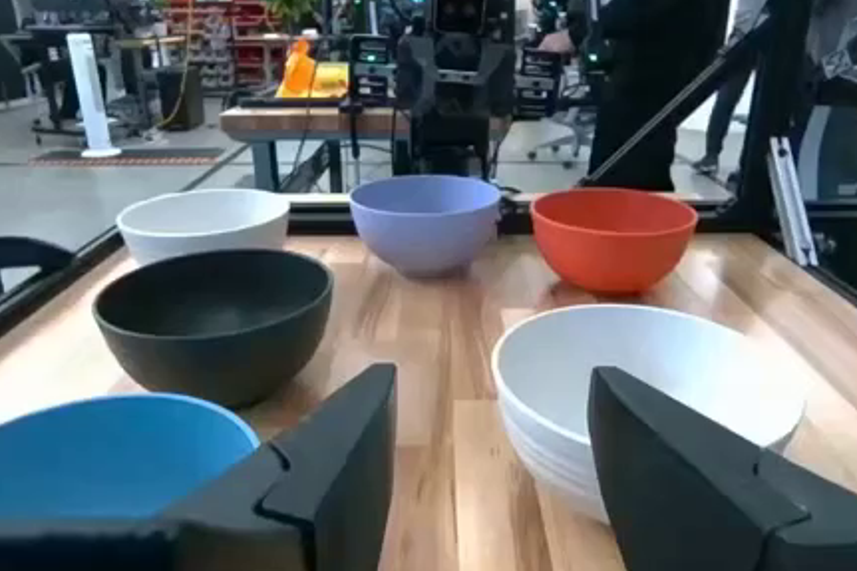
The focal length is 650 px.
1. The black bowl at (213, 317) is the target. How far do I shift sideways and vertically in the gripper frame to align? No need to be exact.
left by 7 inches, down by 5 inches
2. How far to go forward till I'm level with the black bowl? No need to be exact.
approx. 13 inches
